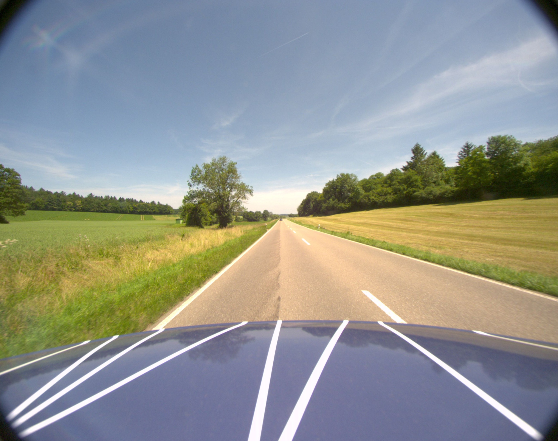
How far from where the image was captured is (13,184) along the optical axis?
239ft

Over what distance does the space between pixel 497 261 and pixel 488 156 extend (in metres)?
66.8

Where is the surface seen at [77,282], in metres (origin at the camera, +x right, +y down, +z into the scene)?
(-6.61, 1.95, 6.38)

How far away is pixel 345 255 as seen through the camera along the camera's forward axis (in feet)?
29.7

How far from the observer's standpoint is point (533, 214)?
3013cm

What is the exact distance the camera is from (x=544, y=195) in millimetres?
43538

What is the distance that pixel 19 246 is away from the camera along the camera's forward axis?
34.9 ft

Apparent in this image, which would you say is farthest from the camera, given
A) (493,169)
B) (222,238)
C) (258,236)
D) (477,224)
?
(493,169)

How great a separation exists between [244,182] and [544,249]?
6108 cm

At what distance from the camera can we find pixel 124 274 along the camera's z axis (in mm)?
7379

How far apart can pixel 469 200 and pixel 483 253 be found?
211ft

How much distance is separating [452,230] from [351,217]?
139ft

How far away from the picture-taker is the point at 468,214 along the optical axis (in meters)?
38.8

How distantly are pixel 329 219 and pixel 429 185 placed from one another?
41881mm

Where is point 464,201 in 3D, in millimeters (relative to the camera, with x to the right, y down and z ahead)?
(55083, -6329, 58525)

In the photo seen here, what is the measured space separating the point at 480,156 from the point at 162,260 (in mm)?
78278

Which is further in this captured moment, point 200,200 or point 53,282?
point 200,200

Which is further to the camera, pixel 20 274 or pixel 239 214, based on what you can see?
pixel 239 214

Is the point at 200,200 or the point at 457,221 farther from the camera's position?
the point at 200,200

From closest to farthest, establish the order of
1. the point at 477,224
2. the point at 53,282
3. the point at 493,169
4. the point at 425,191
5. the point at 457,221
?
the point at 53,282 < the point at 477,224 < the point at 457,221 < the point at 493,169 < the point at 425,191

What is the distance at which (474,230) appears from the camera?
25.2 m

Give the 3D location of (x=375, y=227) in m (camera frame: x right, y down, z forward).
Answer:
(18.25, 0.96, 37.63)

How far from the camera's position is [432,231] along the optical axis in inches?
1082
